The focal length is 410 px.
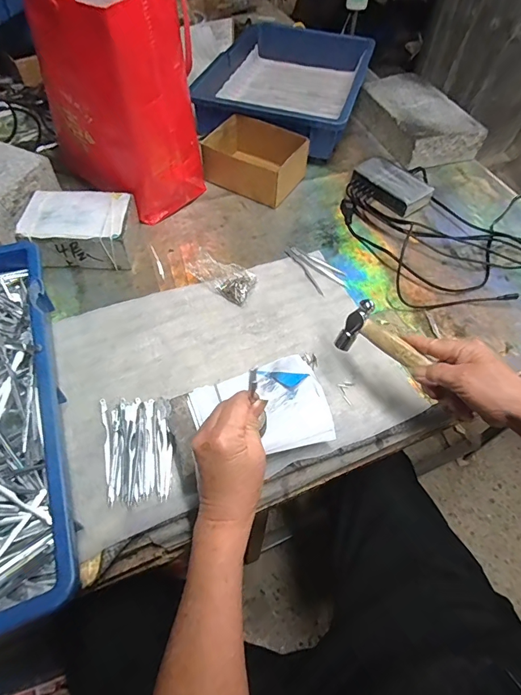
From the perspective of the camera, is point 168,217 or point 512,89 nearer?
point 168,217

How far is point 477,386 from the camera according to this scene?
0.358m

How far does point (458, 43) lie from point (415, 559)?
154.4 cm

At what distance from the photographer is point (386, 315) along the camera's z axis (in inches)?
22.25

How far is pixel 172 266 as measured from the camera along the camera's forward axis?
60.3 centimetres

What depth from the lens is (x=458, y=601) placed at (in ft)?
1.134

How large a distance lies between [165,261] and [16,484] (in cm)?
35.0

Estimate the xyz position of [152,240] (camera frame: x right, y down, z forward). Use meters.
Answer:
(-0.167, -0.166, 0.630)

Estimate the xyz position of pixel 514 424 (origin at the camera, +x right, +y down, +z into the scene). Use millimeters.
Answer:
(223, 67, 356)

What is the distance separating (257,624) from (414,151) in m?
0.941

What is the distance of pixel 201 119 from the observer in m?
0.739

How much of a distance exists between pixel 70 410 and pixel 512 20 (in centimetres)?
162.0

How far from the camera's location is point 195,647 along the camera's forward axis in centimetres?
28.0

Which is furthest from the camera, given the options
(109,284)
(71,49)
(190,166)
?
(190,166)

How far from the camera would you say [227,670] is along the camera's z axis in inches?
10.88

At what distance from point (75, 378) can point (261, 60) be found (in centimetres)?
87.2

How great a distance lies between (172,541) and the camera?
0.411 m

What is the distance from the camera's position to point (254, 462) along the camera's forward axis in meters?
0.335

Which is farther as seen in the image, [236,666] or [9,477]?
[9,477]

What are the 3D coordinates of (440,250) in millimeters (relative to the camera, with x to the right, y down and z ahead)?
(283, -153, 638)

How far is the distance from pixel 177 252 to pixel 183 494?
0.356 m

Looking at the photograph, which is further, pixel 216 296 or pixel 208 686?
pixel 216 296

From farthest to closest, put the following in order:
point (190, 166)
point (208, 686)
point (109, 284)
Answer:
point (190, 166) > point (109, 284) > point (208, 686)
